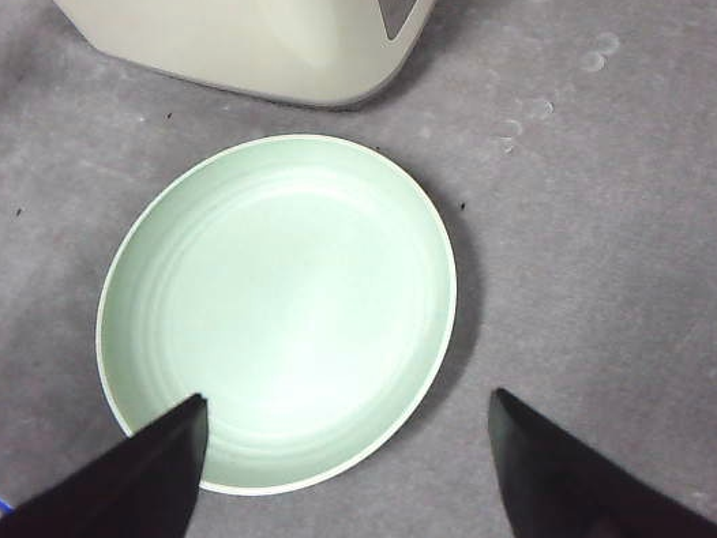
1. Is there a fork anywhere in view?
No, there's no fork.
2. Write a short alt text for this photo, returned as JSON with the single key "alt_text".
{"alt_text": "An empty pale green plate on a mottled grey surface, with dark gripper fingers at the bottom edge and part of a cream object at the top."}
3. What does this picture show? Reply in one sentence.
A wrist or gripper camera looks down at an empty, round, pale green dish on a grey surface, with part of a cream-coloured object behind it.
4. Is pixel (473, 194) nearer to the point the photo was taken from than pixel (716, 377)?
No.
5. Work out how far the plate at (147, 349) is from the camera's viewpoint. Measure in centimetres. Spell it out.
Thirty-five centimetres.
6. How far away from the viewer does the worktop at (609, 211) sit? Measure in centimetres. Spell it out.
Thirty-three centimetres.
